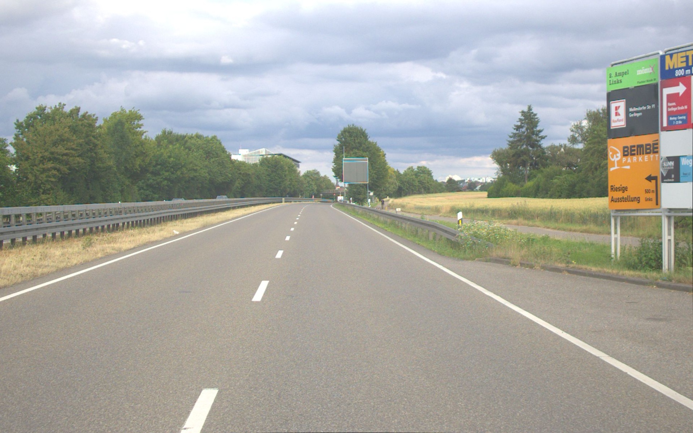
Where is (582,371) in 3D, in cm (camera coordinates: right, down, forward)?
(210, 140, 1087)

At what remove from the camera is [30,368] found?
10754 mm

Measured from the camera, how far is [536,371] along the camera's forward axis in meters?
10.8

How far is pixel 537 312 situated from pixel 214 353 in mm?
5641

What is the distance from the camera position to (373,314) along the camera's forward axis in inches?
629

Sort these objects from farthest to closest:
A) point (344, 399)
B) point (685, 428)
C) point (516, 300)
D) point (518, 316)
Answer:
1. point (516, 300)
2. point (518, 316)
3. point (344, 399)
4. point (685, 428)

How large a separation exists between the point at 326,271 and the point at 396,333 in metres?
10.8

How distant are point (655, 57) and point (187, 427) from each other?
16.3 metres

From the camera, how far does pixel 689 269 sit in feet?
71.2

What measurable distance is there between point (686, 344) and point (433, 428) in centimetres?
557

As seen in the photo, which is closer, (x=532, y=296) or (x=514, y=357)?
(x=514, y=357)

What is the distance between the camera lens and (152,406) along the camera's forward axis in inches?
357

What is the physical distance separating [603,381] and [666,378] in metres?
0.61

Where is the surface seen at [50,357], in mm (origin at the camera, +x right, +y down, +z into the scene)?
(-2750, 1348, 11570)

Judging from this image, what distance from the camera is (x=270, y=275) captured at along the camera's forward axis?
75.8 feet

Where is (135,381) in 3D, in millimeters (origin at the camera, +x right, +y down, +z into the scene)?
(-1728, 1392, 10229)

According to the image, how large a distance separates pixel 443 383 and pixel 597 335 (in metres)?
3.88

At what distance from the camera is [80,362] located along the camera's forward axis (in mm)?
11268

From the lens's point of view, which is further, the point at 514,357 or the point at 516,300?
the point at 516,300

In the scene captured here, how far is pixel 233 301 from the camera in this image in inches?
696

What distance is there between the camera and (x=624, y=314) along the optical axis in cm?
1594

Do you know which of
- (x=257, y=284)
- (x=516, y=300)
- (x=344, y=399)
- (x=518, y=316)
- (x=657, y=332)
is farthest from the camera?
(x=257, y=284)
